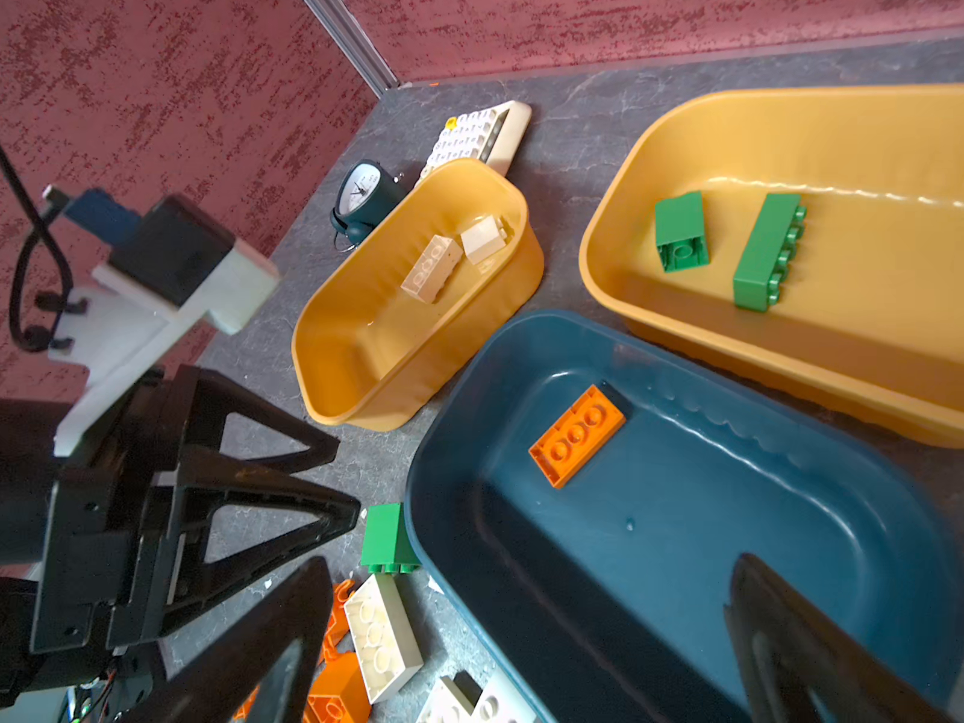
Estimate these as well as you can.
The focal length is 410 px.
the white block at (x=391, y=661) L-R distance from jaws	left by 9 centimeters
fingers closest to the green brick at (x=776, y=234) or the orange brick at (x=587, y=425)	the orange brick
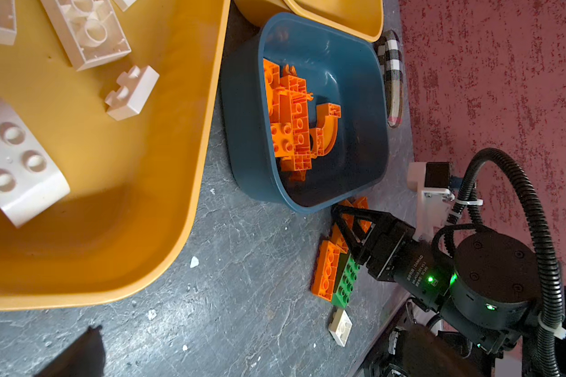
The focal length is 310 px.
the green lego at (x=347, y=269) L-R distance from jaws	right by 12 centimeters
